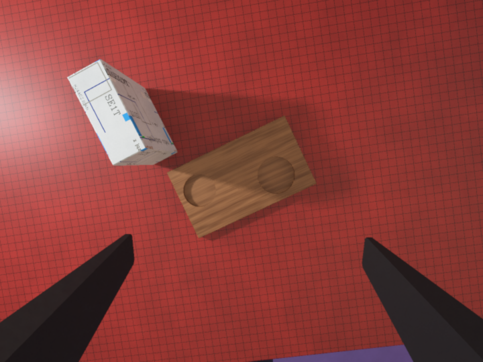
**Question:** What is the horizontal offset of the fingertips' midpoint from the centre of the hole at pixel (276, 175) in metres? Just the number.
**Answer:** 0.032

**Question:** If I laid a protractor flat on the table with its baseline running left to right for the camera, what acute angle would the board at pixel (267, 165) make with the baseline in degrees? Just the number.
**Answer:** 26

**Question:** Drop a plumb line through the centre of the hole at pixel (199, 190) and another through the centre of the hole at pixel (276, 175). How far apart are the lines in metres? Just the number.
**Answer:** 0.091

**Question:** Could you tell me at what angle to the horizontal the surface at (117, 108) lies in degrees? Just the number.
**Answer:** 0

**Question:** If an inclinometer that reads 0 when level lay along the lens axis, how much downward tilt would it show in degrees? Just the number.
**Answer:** 86

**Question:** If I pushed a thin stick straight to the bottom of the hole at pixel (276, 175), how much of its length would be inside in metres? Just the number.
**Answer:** 0.005

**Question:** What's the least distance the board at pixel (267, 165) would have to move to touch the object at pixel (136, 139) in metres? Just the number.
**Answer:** 0.017

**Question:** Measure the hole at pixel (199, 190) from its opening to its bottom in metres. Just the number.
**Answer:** 0.006

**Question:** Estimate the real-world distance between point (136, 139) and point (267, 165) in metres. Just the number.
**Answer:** 0.158

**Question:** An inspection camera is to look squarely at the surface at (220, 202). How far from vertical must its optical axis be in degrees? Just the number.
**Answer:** 0

